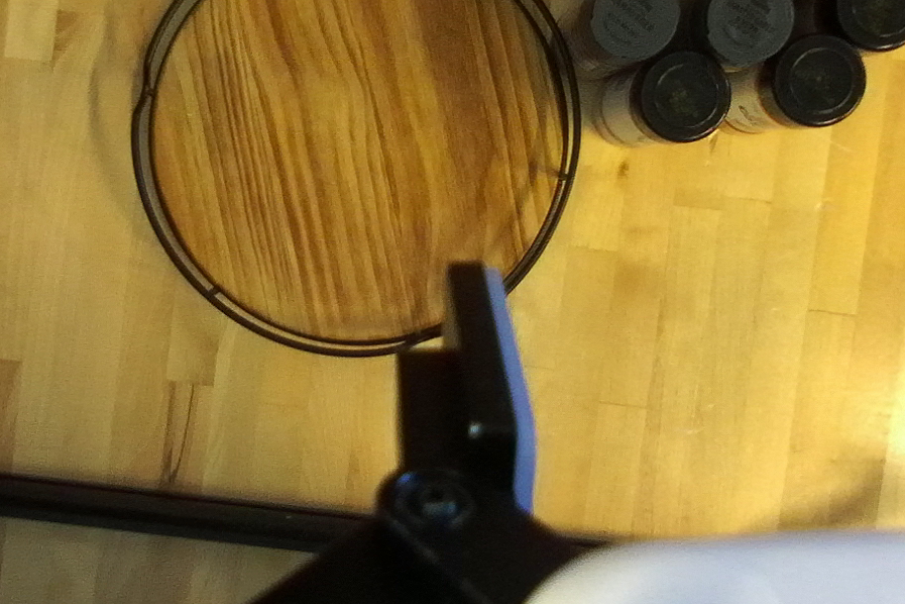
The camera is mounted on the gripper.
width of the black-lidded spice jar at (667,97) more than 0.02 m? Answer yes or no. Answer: Yes
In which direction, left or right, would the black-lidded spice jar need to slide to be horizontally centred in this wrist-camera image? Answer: Left
